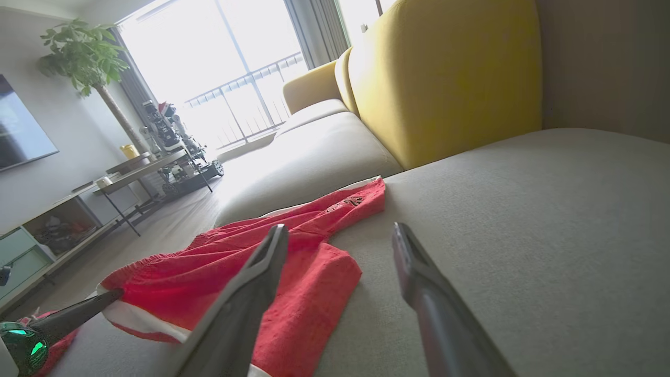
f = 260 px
The camera sees point (400,122) at a depth of 1.9 feet.
The camera sees point (525,68) at a depth of 1.6 feet.
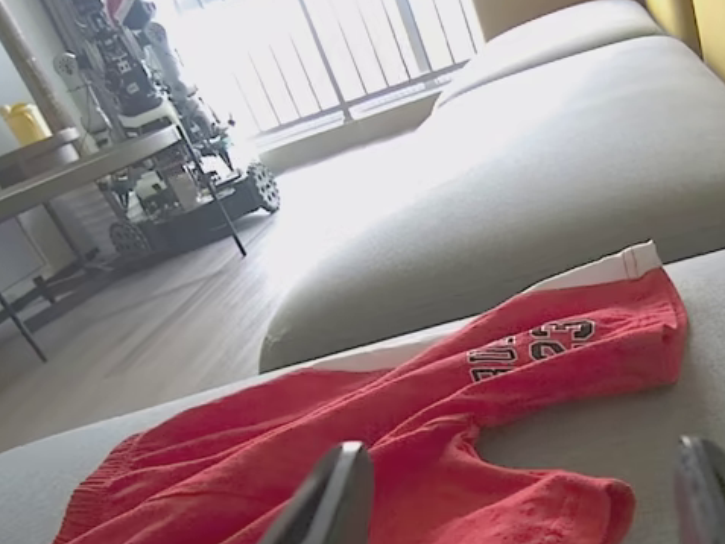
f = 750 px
The camera sees point (402,224) at a depth of 2.7 feet.
The camera sees point (528,3) at a depth of 7.7 feet.
